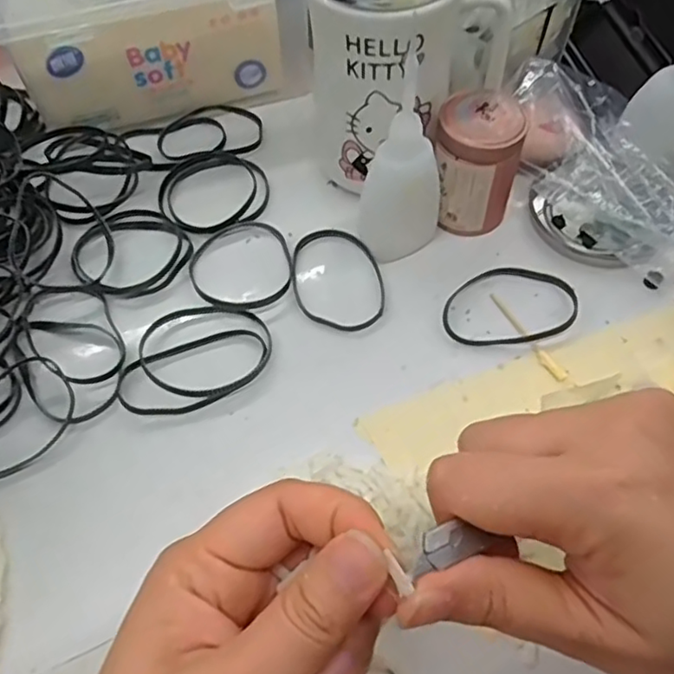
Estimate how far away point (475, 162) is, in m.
0.324
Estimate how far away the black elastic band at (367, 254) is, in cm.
34.2
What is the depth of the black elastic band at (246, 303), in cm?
34.8
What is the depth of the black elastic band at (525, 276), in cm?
33.2
